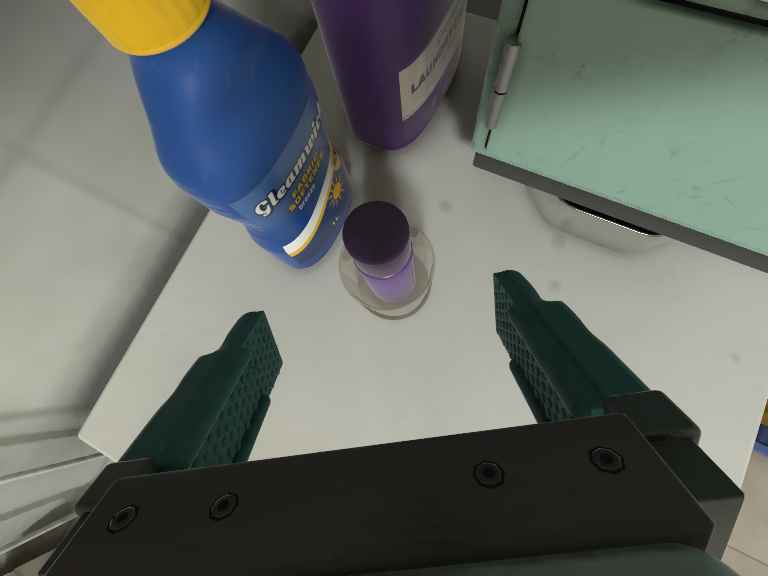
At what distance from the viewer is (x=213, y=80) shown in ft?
0.540

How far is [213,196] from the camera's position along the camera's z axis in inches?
8.12

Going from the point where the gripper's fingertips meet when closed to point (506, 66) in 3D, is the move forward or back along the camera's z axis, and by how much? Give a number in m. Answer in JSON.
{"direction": "forward", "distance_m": 0.040}

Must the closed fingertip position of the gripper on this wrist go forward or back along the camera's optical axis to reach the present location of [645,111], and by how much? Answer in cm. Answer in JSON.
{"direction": "forward", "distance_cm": 3.2}

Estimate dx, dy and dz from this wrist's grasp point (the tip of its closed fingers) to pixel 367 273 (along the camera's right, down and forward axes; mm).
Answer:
(-10, -24, 91)

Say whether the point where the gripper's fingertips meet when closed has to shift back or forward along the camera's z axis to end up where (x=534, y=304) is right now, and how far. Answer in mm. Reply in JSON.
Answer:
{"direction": "back", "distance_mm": 38}

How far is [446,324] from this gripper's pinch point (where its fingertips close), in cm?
19.7

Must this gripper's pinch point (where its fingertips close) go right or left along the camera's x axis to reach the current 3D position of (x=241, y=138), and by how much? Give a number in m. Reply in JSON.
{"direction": "left", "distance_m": 0.075}

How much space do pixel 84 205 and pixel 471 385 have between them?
36.3 cm

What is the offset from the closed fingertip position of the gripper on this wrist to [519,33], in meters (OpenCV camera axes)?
(0.068, -0.140, 0.025)

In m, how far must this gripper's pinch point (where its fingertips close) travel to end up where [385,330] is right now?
0.193

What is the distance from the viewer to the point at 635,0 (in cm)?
14.4

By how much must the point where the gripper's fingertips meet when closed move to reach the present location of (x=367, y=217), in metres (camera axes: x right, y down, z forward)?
(-0.009, -0.057, 0.068)

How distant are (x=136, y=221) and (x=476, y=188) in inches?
13.20

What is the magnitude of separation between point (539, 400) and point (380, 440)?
0.243 m

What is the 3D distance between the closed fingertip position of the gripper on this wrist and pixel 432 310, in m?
0.196

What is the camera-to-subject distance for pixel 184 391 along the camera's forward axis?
0.350ft

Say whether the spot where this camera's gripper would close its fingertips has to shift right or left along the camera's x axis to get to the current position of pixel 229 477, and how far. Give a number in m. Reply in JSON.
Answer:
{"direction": "left", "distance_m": 0.027}

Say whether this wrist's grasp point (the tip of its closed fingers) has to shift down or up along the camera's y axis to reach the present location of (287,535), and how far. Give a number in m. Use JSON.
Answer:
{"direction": "down", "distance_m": 0.023}

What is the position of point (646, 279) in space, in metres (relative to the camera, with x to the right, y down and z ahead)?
(0.241, -0.008, 0.328)
